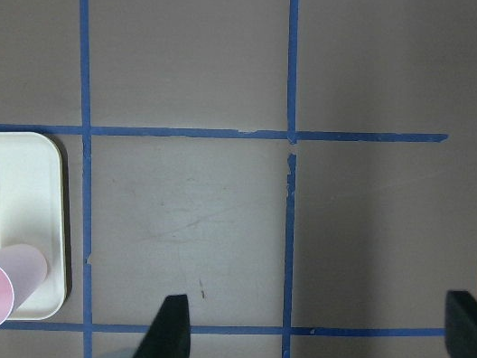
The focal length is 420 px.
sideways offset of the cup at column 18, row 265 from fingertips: left by 11.6 in
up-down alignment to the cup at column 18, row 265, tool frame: down by 3.7 in
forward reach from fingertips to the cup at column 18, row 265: 10.6 in
